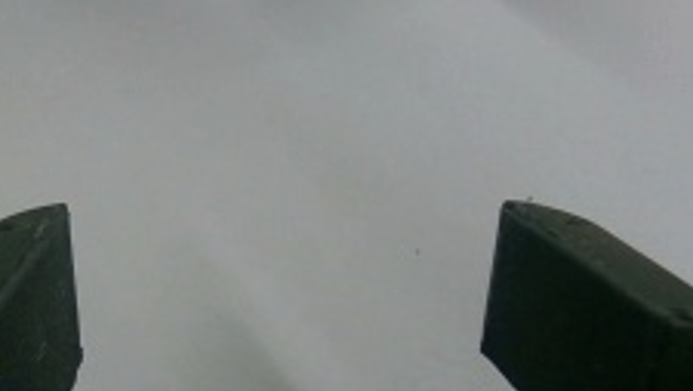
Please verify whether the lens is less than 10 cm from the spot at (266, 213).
no
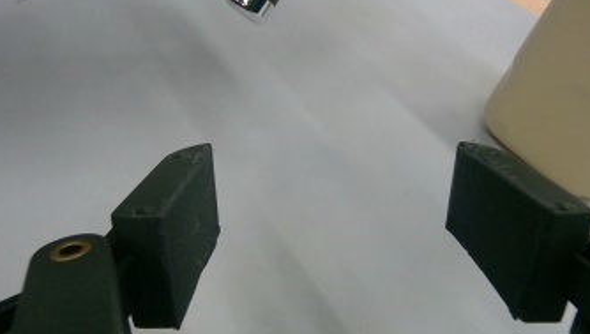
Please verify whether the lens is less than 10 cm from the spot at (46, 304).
yes
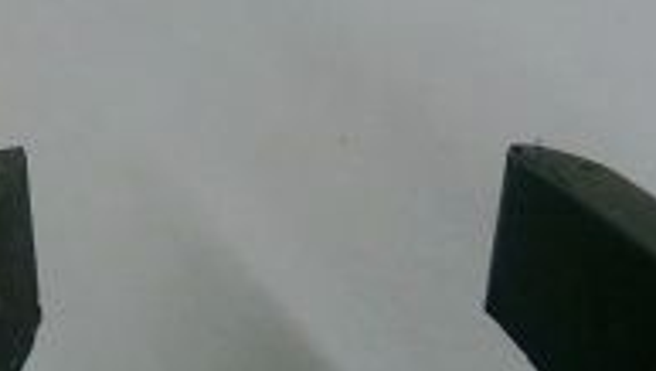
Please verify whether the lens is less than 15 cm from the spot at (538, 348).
yes
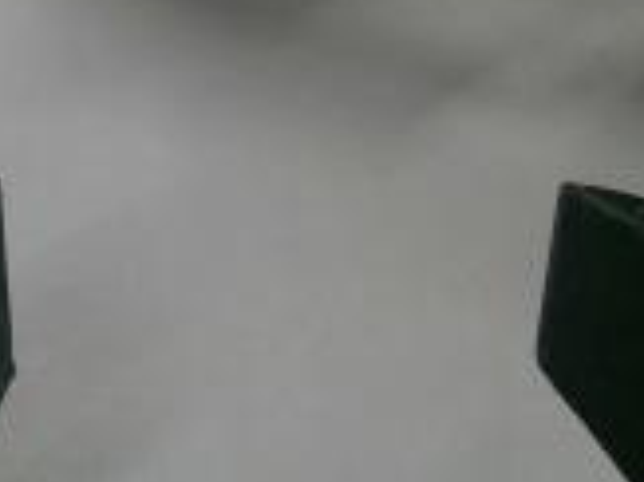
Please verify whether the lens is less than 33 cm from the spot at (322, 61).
yes
